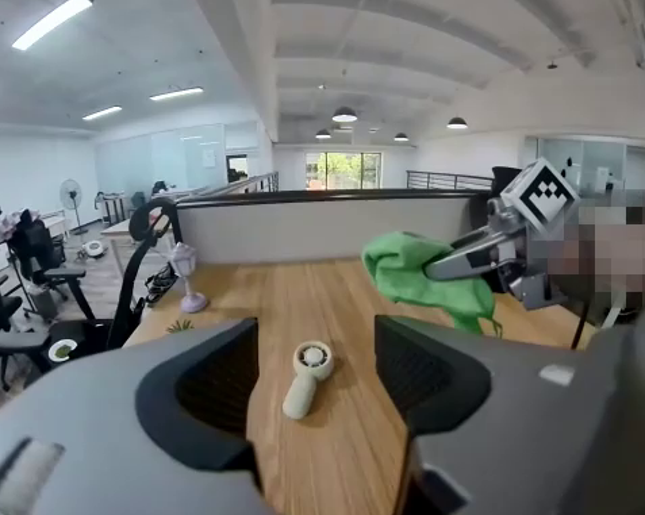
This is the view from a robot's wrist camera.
Judging from the image, how far is the surface at (326, 42) from the surface at (200, 183)?
4666 mm
What's the distance from my viewpoint to the surface at (330, 296)?
614 mm
Can you tell how far the small cream handheld fan is from the camera? Not visible? Then just say 'none'.
345 mm
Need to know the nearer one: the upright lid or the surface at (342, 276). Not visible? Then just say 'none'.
none
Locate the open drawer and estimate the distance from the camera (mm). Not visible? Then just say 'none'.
none
Give a pixel on the green cloth, and its distance along the optical axis in mm. Not visible? Then just say 'none'.
(417, 265), 233 mm
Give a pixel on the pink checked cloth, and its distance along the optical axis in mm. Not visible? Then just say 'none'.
none
